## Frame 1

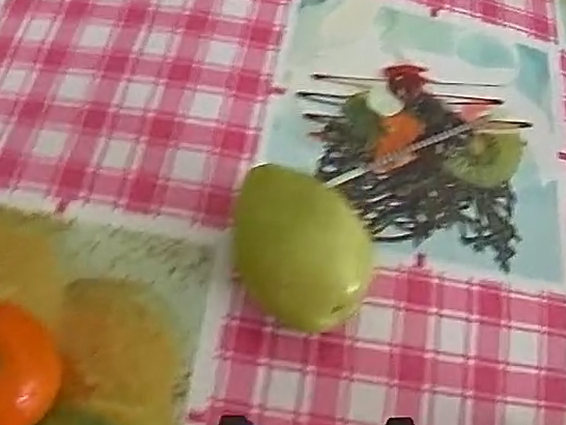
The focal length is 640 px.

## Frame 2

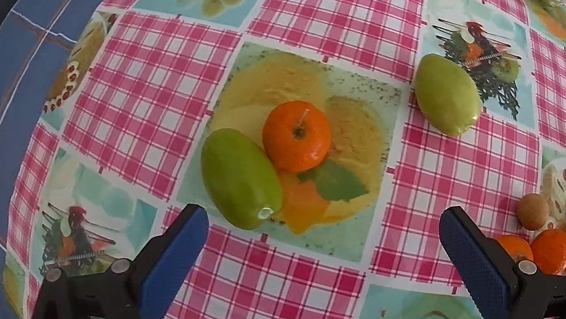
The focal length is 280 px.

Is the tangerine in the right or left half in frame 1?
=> Left.
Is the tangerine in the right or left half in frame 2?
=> Right.
